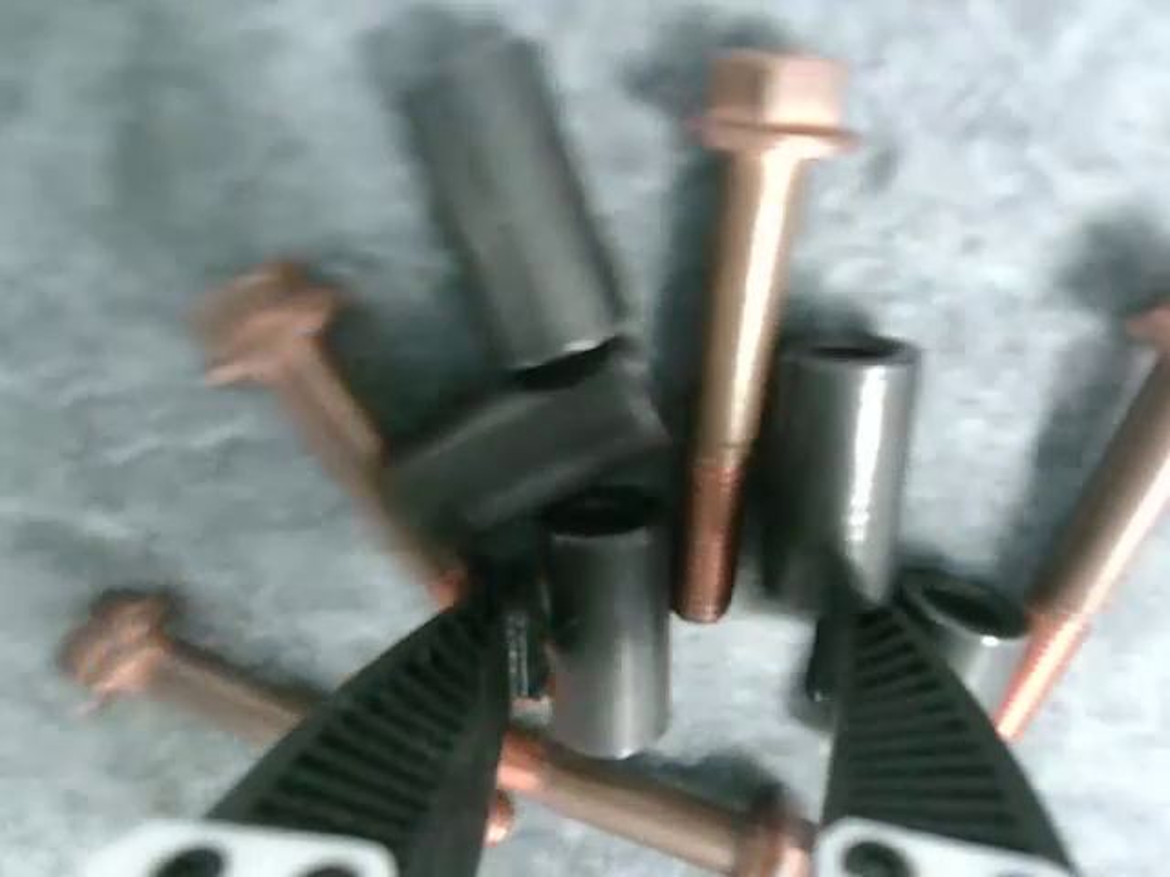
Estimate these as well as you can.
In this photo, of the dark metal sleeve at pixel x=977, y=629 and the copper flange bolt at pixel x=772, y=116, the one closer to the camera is the copper flange bolt.
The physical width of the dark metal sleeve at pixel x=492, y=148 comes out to 1.6 centimeters.
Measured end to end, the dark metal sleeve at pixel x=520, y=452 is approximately 3.6 centimeters.
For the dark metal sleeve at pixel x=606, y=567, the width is 1.6 centimeters.
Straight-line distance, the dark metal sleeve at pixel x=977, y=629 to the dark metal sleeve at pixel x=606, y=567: 5.1 centimeters.
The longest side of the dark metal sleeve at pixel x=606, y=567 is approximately 3.8 centimeters.
